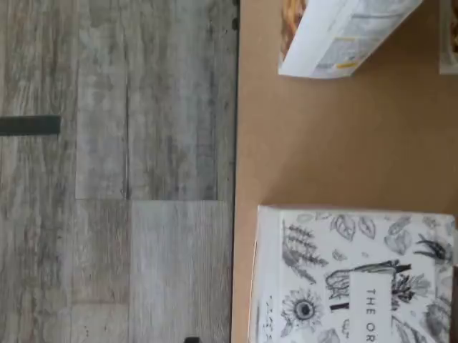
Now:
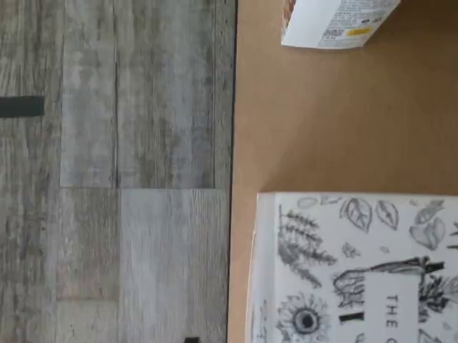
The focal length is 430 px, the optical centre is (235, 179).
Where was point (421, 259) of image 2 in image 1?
[393, 261]
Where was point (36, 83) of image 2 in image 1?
[53, 104]
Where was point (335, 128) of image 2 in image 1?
[327, 147]
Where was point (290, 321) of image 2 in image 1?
[292, 310]
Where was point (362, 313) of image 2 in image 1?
[348, 303]
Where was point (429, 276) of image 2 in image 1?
[399, 274]
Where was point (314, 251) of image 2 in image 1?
[310, 256]
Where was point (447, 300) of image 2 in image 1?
[413, 293]
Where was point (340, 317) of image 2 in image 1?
[331, 306]
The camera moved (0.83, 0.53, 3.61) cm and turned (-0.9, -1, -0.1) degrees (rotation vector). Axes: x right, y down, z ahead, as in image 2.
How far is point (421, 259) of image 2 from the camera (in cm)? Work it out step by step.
In image 1: (393, 261)
Lens distortion: small
With the camera's turn undone = (393, 261) rotated by (0.9, 1, 0.1) degrees = (401, 255)
Shift in x = 401 - 421 = -20 px
Pixels from centre = 401 - 235 = 166 px
Depth = (focal length * move right - pixels from centre * move ahead) / shift = (430 * 0.83 - 166 * 3.61) / (-20) = (356.9 - 599.26) / (-20) = -242.36 / (-20) = 12.1 cm
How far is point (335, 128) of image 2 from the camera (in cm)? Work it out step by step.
In image 1: (327, 147)
Lens distortion: small
With the camera's turn undone = (327, 147) rotated by (0.9, 1, 0.1) degrees = (335, 140)
Shift in y = 140 - 128 = 12 px
Pixels from centre = 140 - 179 = -39 px
Depth = (focal length * move down - pixels from centre * move ahead) / shift = (430 * 0.53 - (-39) * 3.61) / 12 = (227.9 - (-140.79)) / 12 = 368.69 / 12 = 30.7 cm
